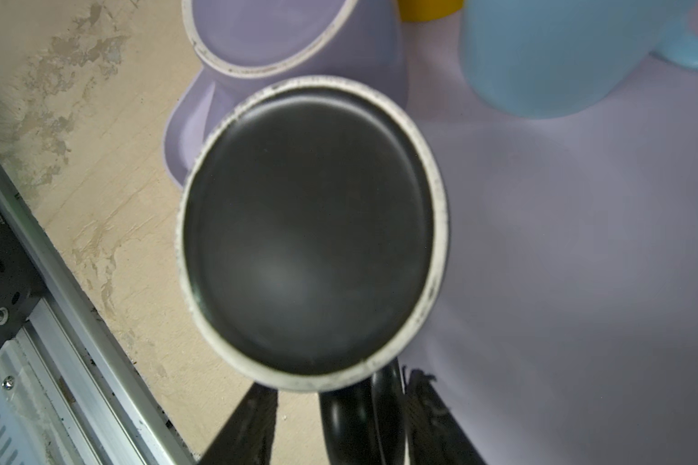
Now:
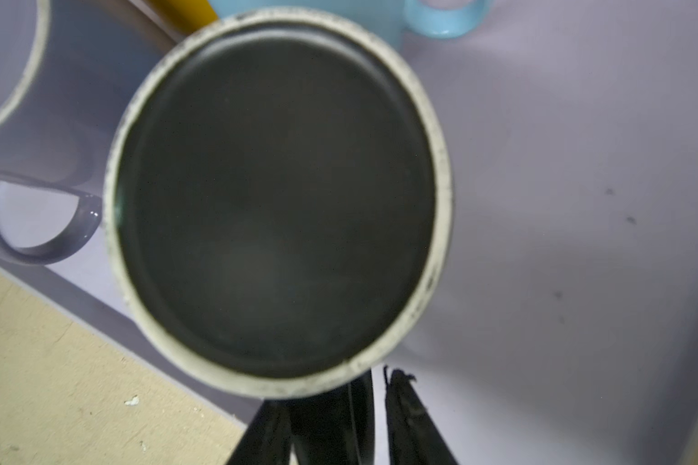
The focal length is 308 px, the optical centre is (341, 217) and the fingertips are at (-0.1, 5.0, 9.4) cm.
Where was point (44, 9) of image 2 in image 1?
[351, 1]
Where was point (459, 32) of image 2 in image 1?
out of view
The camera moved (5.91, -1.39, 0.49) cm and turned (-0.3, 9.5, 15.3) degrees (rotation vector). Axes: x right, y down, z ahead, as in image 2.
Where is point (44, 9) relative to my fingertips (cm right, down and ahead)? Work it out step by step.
In image 1: (351, 1)
Lens distortion: small
Corrected for the turn = (351, 1) rotated by (0.3, -9.5, -15.3) degrees = (241, 5)
Parallax in x = 241 - 44 = 197 px
Pixels from centre = 241 - 341 = -100 px
Depth = (focal length · move right - pixels from centre · move ahead) / parallax = (308 · 5.91 - (-100) · 0.49) / 197 = (1820.28 - (-49)) / 197 = 1869.28 / 197 = 9.5 cm
Right of the camera ≈ -9.2 cm
Down from the camera ≈ -6.1 cm
From the fingertips = (right, down, depth) - fingertips = (-9.2, -6.1, 9.5) - (-0.1, 5.0, 9.4) = (-9.1, -11.1, 0.1) cm
Is that point where the fingertips would close? no
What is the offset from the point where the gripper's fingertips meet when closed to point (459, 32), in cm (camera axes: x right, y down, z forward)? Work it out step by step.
In image 1: out of view, so can't triangulate
Estimated depth ≈ 13.8 cm
Right of the camera ≈ 5.4 cm
Down from the camera ≈ -7.8 cm
From the fingertips = (right, down, depth) - fingertips = (5.4, -7.8, 13.8) - (-0.1, 5.0, 9.4) = (5.5, -12.8, 4.4) cm
Is that point where the fingertips would close? no
